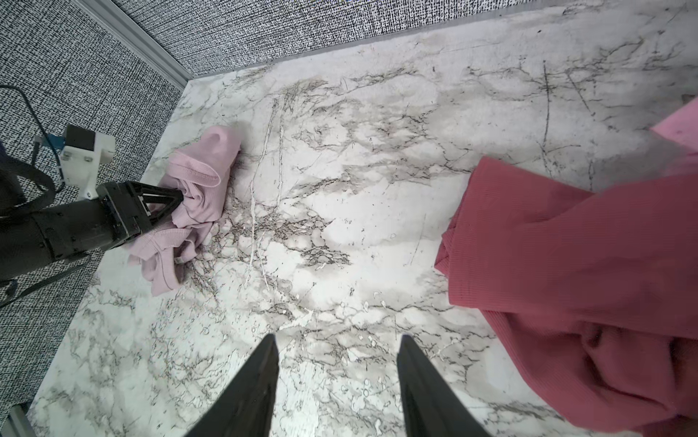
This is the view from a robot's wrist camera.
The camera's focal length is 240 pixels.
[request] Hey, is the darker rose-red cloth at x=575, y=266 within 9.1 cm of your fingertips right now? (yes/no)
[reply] no
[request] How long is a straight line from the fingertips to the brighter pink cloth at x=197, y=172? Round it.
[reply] approximately 0.36 m
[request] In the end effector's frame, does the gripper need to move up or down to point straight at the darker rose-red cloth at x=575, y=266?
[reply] down
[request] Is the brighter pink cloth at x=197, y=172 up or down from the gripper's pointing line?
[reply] down
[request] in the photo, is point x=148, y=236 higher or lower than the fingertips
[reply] higher
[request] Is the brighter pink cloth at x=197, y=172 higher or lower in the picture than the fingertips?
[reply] higher
